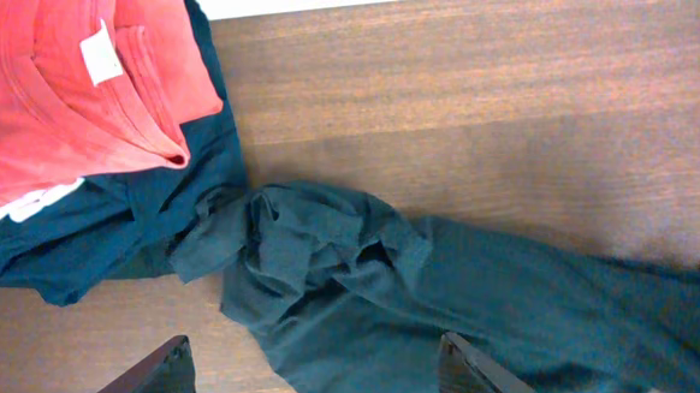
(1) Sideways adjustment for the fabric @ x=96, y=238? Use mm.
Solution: left: 191 mm
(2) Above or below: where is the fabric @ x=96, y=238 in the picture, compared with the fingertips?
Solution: above
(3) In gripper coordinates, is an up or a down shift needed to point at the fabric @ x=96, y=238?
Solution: down
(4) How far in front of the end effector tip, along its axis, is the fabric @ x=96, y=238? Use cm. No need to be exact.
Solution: ~22 cm
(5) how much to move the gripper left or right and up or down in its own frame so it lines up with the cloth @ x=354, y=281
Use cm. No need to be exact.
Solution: right: 3 cm / down: 14 cm
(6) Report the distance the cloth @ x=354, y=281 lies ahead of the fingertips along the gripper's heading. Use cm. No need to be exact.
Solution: ~23 cm
